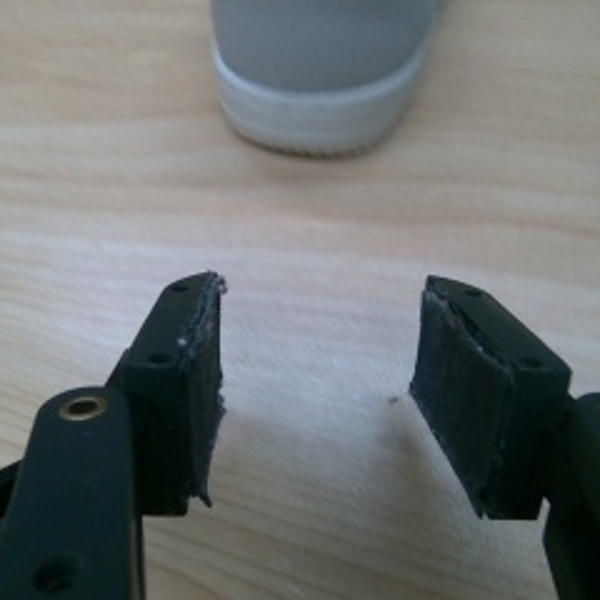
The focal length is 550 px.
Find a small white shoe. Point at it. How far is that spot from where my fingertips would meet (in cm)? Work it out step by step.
Where the fingertips would meet: at (319, 331), depth ≈ 11.2 cm
Small white shoe: at (318, 58), depth ≈ 13.4 cm
Ahead = object depth − fingertip depth = 13.4 − 11.2 = 2.2 cm
Right of the fingertips ≈ 0.2 cm
Down from the fingertips ≈ -6.6 cm
Distance = √(ahead² + right² + down²) = √(2.2² + 0.2² + (-6.6)²) = 7.0 cm
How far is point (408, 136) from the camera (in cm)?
16.2
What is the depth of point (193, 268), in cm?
14.2
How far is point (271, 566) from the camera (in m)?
0.105
